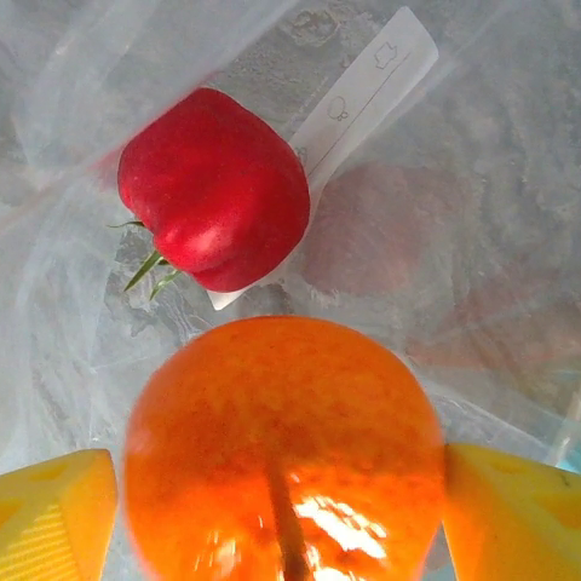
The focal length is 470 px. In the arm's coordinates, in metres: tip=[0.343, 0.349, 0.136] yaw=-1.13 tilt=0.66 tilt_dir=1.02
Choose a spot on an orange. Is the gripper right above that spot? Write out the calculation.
Orange: pixel (282, 424)
Where the gripper would land: (276, 470)
Gap right in the picture ≈ 0.006 m
Gap up in the picture ≈ 0.011 m
Picture right, in the arm's axes = (cos(yaw), sin(yaw)) = (cos(-1.13), sin(-1.13)) = (0.427, -0.904)
Picture up, in the arm's axes = (-sin(yaw), cos(yaw)) = (0.904, 0.427)
Move = gap right * picture right + gap up * picture up = 0.006 * (0.427, -0.904) + 0.011 * (0.904, 0.427) = (0.013, -0.001) m
New position = tip + move = (0.343, 0.349) + (0.013, -0.001) = (0.356, 0.348) m
Length of the move = sqrt(0.013^2 + (-0.001)^2) = 0.013 m
Lined up (within 0.02 m)? 0.013 < 0.02, so yes
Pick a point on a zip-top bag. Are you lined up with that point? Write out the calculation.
Zip-top bag: pixel (4, 183)
Where the gripper would land: (276, 470)
Gap right in the picture ≈ -0.223 m
Gap up in the picture ≈ 0.124 m
Picture right, in the arm's axes = (cos(yaw), sin(yaw)) = (cos(-1.13), sin(-1.13)) = (0.427, -0.904)
Picture up, in the arm's axes = (-sin(yaw), cos(yaw)) = (0.904, 0.427)
Move = gap right * picture right + gap up * picture up = -0.223 * (0.427, -0.904) + 0.124 * (0.904, 0.427) = (0.017, 0.255) m
New position = tip + move = (0.343, 0.349) + (0.017, 0.255) = (0.360, 0.604) m
Length of the move = sqrt(0.017^2 + 0.255^2) = 0.256 m
Lined up (within 0.02 m)? 0.256 >= 0.02, so no
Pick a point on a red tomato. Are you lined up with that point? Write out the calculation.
Red tomato: pixel (214, 187)
Where the gripper would land: (276, 470)
Gap right in the picture ≈ -0.040 m
Gap up in the picture ≈ 0.077 m
Picture right, in the arm's axes = (cos(yaw), sin(yaw)) = (cos(-1.13), sin(-1.13)) = (0.427, -0.904)
Picture up, in the arm's axes = (-sin(yaw), cos(yaw)) = (0.904, 0.427)
Move = gap right * picture right + gap up * picture up = -0.040 * (0.427, -0.904) + 0.077 * (0.904, 0.427) = (0.053, 0.069) m
New position = tip + move = (0.343, 0.349) + (0.053, 0.069) = (0.396, 0.418) m
Length of the move = sqrt(0.053^2 + 0.069^2) = 0.087 m
Lined up (within 0.02 m)? 0.087 >= 0.02, so no
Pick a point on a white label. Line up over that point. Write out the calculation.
White label: pixel (366, 84)
Where the gripper would land: (276, 470)
Gap right in the picture ≈ 0.000 m
Gap up in the picture ≈ 0.136 m
Picture right, in the arm's axes = (cos(yaw), sin(yaw)) = (cos(-1.13), sin(-1.13)) = (0.427, -0.904)
Picture up, in the arm's axes = (-sin(yaw), cos(yaw)) = (0.904, 0.427)
Move = gap right * picture right + gap up * picture up = 0.000 * (0.427, -0.904) + 0.136 * (0.904, 0.427) = (0.123, 0.058) m
New position = tip + move = (0.343, 0.349) + (0.123, 0.058) = (0.466, 0.407) m
Length of the move = sqrt(0.123^2 + 0.058^2) = 0.136 m
Lined up to begin with (within 0.02 m)? 0.136 >= 0.02, so no
